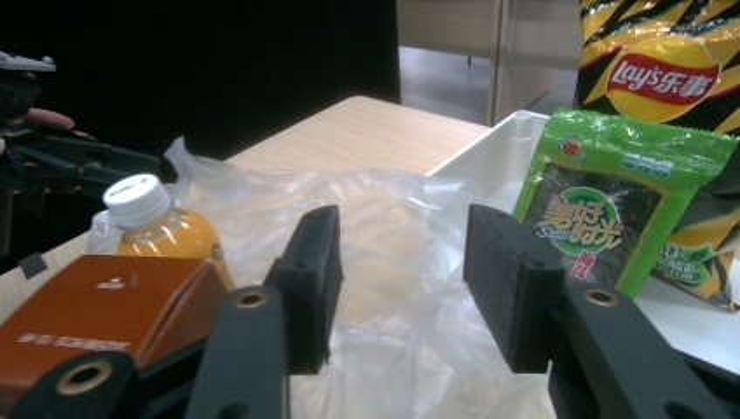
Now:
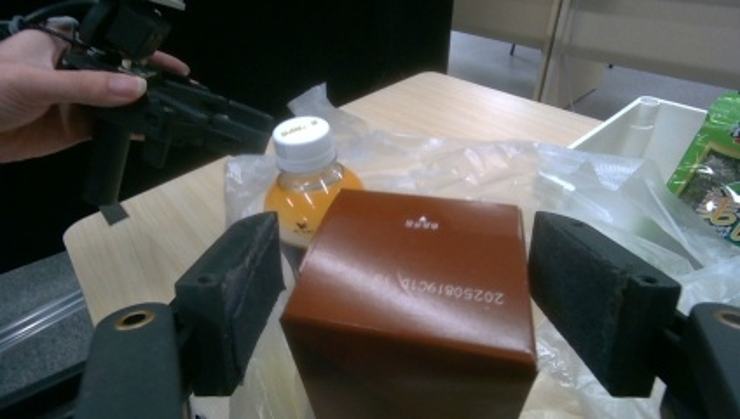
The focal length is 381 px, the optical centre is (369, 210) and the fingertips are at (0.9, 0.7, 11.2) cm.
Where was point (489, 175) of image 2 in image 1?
[352, 203]
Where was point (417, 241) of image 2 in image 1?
[96, 301]
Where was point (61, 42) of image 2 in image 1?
out of view
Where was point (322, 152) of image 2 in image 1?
[149, 207]
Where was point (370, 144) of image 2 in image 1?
[243, 184]
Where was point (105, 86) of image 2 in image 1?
out of view
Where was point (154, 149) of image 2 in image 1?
[31, 200]
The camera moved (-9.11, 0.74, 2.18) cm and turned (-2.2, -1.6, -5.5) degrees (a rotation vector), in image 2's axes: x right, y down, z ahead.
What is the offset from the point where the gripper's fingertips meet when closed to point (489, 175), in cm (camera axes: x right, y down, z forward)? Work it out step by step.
In image 1: (352, 203)
Lens distortion: small
Without the rotation = (352, 203) rotated by (2.2, 1.6, 5.5) degrees = (364, 187)
Disparity in x = 364 − 489 = -125 px
Pixels from centre = 364 − 369 = -5 px
Depth = (focal length × move right − pixels from centre × move ahead) ÷ disparity = (381 × (-9.11) − (-5) × 2.18) ÷ (-125) = (-3470.91 − (-10.9)) ÷ (-125) = -3460.01 ÷ (-125) = 27.7 cm
Right of the camera = (x − centre x) × depth ÷ focal length = (489 − 369) × 27.7 ÷ 381 = 8.7 cm
Down from the camera = (y − centre y) × depth ÷ focal length = (175 − 210) × 27.7 ÷ 381 = -2.5 cm
From the fingertips = (right, down, depth) − fingertips = (8.7, -2.5, 27.7) − (0.9, 0.7, 11.2) = (7.8, -3.2, 16.5) cm
Would the fingertips close on that exact spot? no
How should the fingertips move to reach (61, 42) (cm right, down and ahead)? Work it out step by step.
In image 1: out of view, so can't triangulate
Estimated depth ≈ 23.4 cm
Right of the camera ≈ -19.1 cm
Down from the camera ≈ -10.4 cm
From the fingertips = (right, down, depth) − fingertips = (-19.1, -10.4, 23.4) − (0.9, 0.7, 11.2) = (-20.0, -11.1, 12.2) cm
Would the fingertips close on that exact spot? no
